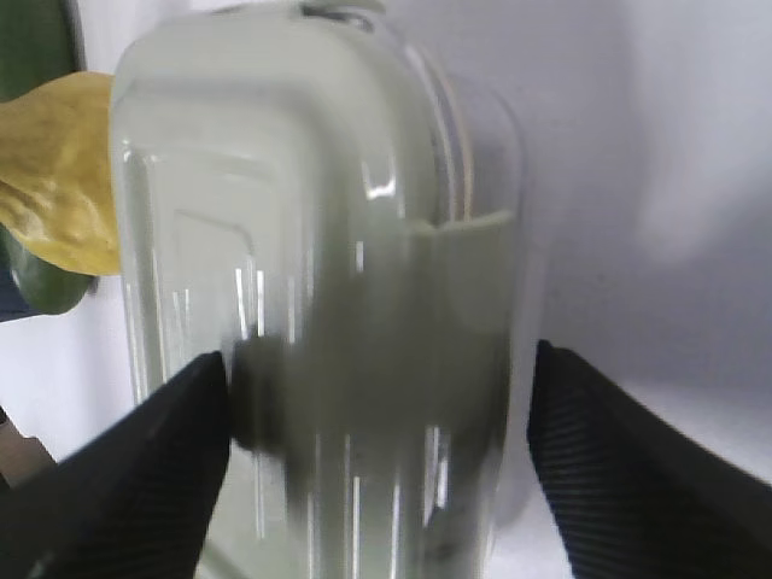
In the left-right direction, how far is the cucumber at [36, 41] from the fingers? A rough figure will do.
16 cm to the left, more or less.
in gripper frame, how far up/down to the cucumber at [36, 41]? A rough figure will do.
It's 5 cm up.
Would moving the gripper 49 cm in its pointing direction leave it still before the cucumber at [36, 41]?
No.
